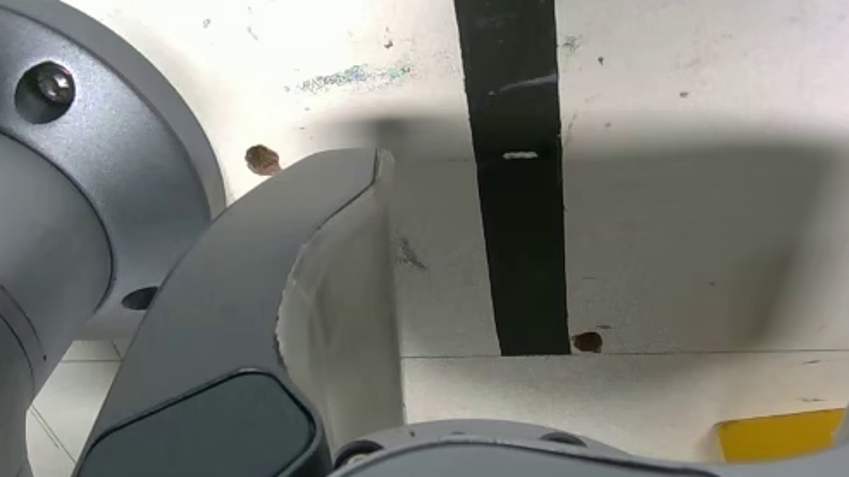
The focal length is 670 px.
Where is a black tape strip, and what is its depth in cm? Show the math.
Pixel: (508, 61)
Opposite edges: (464, 81), (557, 75)
Size in pixels = sqrt((557 - 464)^2 + (81 - 75)^2) = 93 px
Physical size ≈ 2.0 cm
Depth = focal length * physical size / size in pixels = 670 * 2.0 / 93 = 14.4 cm
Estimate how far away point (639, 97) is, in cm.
14.5
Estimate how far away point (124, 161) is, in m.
0.153
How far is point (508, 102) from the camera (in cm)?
14.9
